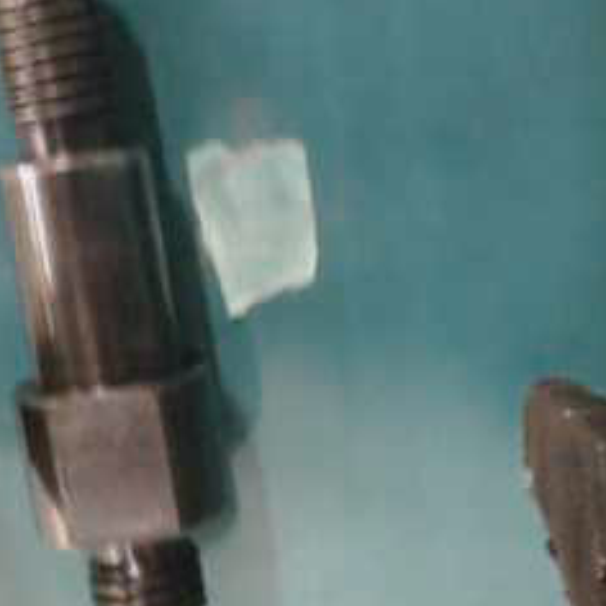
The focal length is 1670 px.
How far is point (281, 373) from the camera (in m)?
0.158
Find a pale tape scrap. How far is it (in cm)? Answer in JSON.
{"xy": [255, 224], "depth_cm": 15.3}
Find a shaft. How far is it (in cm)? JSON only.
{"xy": [96, 306], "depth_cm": 14.4}
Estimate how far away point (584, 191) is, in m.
0.150
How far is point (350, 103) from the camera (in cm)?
14.8
